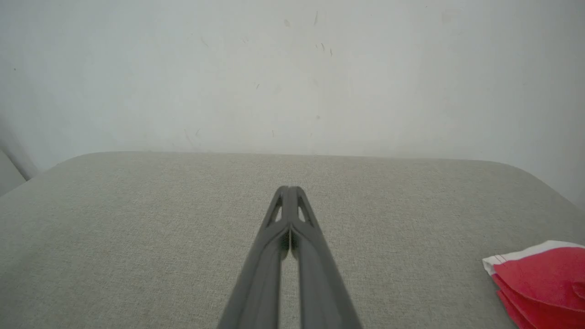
1. Range to the spot at pixel (444,259)?
It's about 24.9 cm away.
2. Depth difference? the spot at pixel (193,38) vs. the spot at pixel (400,221).
Roughly 22.5 cm farther from the camera.
3. Of the spot at pixel (45,39) and the spot at pixel (357,284), which is a longer way from the camera?
That would be the spot at pixel (45,39).
4. Find the depth of the spot at pixel (235,132).
Its depth is about 64.7 cm.
5. What's the camera's distance to the spot at pixel (514,61)?
Roughly 46.3 cm.
